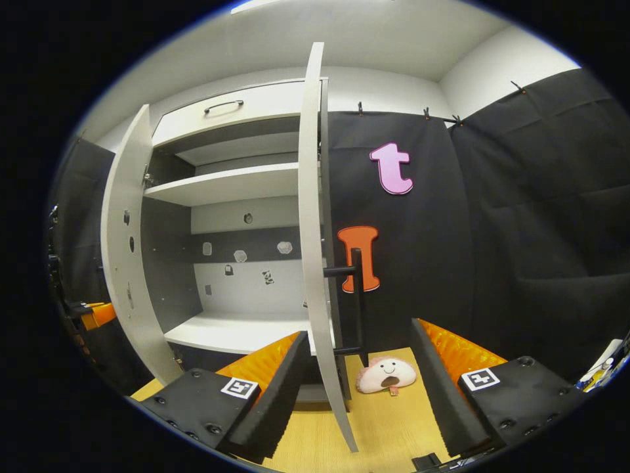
- Compare the depth of the small plush toy at (386, 374) and the surface at (497, 332); which is closer to the camera?
- the small plush toy at (386, 374)
- the surface at (186, 272) further than 100 millimetres from cam
True or false?
- true
- how about the surface at (466, 157), is it farther than 500 millimetres from the camera
True or false?
- false
- What depth would a depth sensor at the camera report for the shoe cabinet at (228, 196)? Roughly is fine. Spell it out.
- one hundred ninety-three millimetres
- Need the closer of the surface at (515, 203) and the surface at (487, 247) to the camera.
- the surface at (515, 203)
